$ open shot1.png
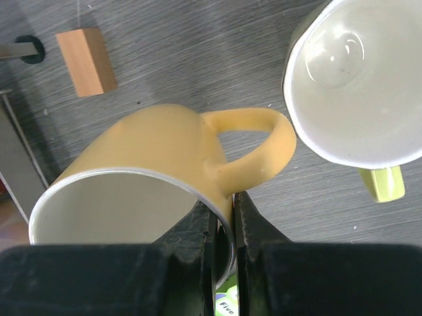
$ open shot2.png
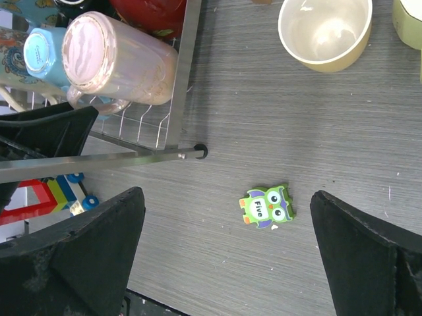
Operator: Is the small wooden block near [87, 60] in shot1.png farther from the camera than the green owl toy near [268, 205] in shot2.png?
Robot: nope
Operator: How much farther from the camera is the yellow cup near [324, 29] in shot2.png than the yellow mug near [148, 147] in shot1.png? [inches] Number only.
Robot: 9.2
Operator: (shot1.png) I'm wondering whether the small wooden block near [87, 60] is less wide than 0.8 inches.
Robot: nope
